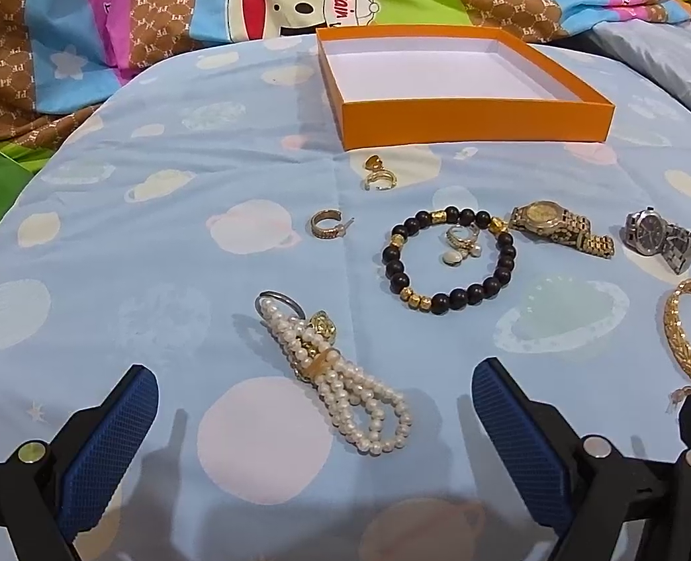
Between the spot at (289,160) and the spot at (547,467), the one closer to the camera is the spot at (547,467).
The distance between the lens and the spot at (220,263) is 19cm.
The z-distance from the camera to the spot at (654,183) is 22cm.
The spot at (124,22) and the spot at (379,403) differ in depth, and the closer of them is the spot at (379,403).
The direct distance between the spot at (345,6) and the spot at (379,403) works out to 55cm.
The distance between the lens and the spot at (345,6) is 48cm.
